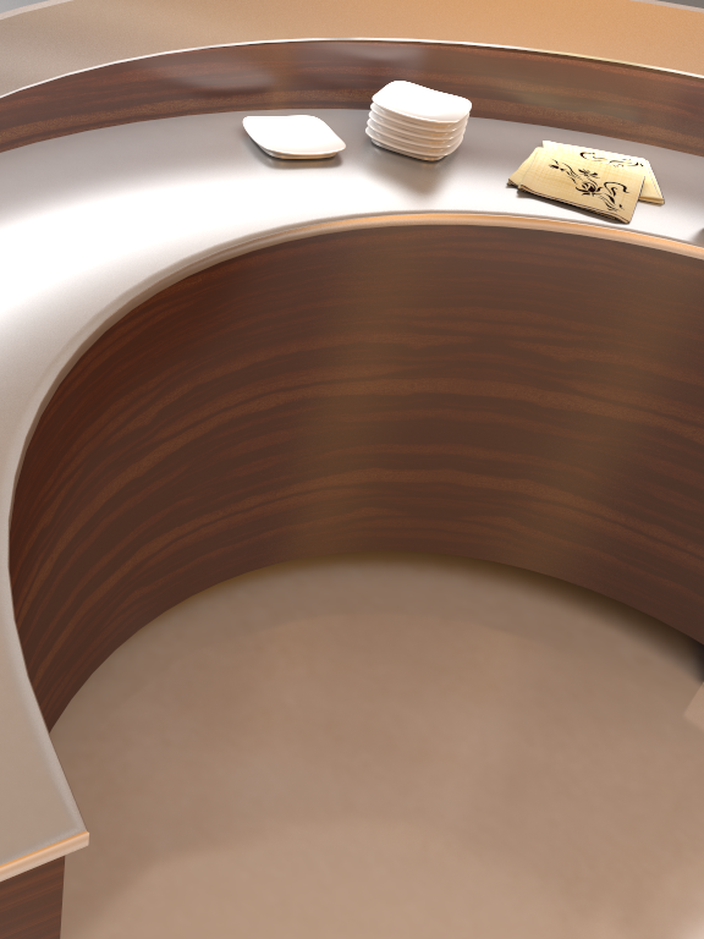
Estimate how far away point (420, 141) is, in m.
1.828
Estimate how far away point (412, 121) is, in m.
1.811
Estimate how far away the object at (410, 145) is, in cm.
184.6
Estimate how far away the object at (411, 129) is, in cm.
182.9
